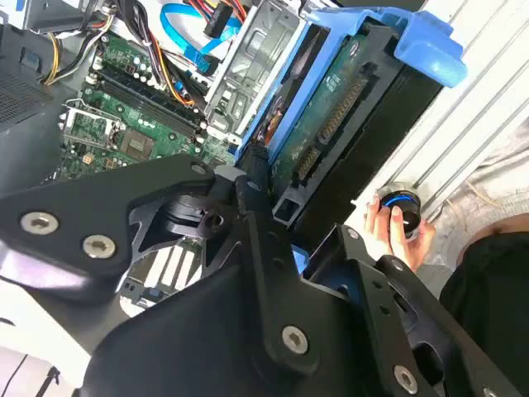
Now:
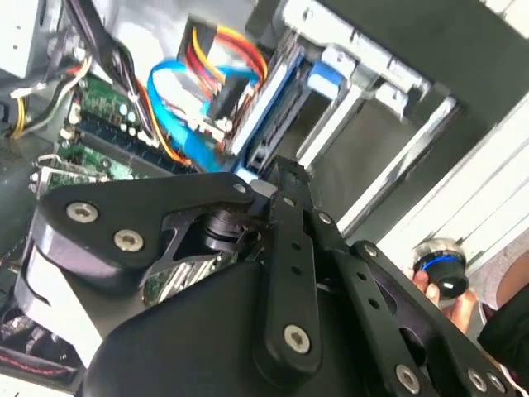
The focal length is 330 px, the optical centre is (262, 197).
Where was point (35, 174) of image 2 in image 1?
[64, 114]
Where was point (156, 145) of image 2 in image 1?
[163, 88]
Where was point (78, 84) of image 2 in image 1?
[100, 39]
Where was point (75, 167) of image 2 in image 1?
[96, 110]
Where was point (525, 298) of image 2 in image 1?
[479, 247]
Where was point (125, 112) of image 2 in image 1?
[138, 63]
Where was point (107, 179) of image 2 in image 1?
[120, 123]
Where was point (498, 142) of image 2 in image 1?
[441, 96]
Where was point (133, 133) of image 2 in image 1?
[144, 80]
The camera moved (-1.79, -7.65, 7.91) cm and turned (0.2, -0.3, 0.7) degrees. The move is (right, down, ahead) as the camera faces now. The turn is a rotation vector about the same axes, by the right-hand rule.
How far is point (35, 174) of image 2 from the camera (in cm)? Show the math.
Match in image 1: (64, 114)
Lens distortion: small
Without the rotation = (64, 114) rotated by (-0.2, 0.3, -0.7) degrees = (66, 118)
Disparity in y = 118 - 174 = -56 px
Pixels from centre = 118 - 197 = -79 px
Depth = (focal length * move down - pixels from centre * move ahead) / disparity = (330 * (-7.65) - (-79) * 7.91) / (-56) = (-2524.5 - (-624.89)) / (-56) = -1899.61 / (-56) = 33.9 cm
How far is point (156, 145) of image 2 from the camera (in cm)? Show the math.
Match in image 1: (163, 88)
Lens distortion: small
Without the rotation = (163, 88) rotated by (-0.2, 0.3, -0.7) degrees = (164, 91)
Disparity in y = 91 - 145 = -54 px
Pixels from centre = 91 - 197 = -106 px
Depth = (focal length * move down - pixels from centre * move ahead) / disparity = (330 * (-7.65) - (-106) * 7.91) / (-54) = (-2524.5 - (-838.46)) / (-54) = -1686.04 / (-54) = 31.2 cm
